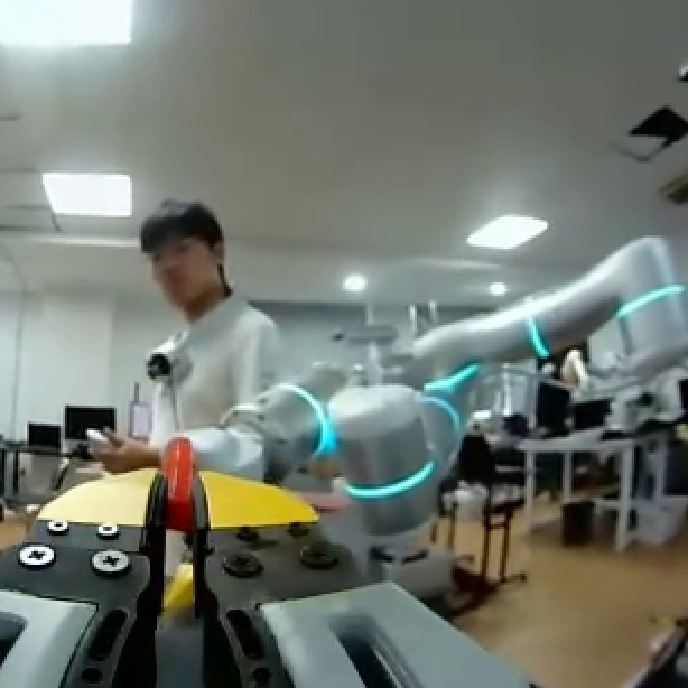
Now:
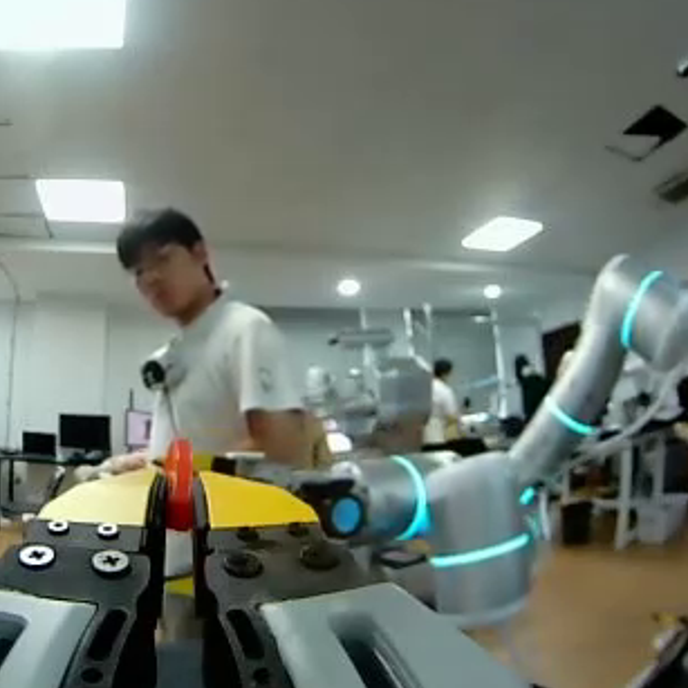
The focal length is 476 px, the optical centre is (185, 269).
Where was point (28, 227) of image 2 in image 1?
[34, 220]
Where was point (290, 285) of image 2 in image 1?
[296, 280]
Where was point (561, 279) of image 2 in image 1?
[566, 277]
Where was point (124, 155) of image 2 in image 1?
[131, 150]
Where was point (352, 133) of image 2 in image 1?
[358, 130]
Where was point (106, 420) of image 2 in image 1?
[111, 412]
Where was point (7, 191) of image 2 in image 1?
[15, 184]
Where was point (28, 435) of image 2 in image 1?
[33, 427]
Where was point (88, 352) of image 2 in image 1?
[94, 345]
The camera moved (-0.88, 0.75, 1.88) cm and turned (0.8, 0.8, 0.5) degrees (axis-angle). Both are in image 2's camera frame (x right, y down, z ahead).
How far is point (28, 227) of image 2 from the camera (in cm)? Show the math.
Match in image 1: (34, 220)
Lens distortion: too large to triangulate
Depth by eye ≈ 373.4 cm
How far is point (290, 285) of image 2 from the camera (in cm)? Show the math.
Match in image 1: (296, 280)
Lens distortion: small
With the camera's turn undone = (296, 280) rotated by (-0.8, -0.8, -0.5) degrees = (289, 286)
Shift in x = 289 - 290 = -1 px, too small to triangulate
Depth by eye ≈ 480.4 cm
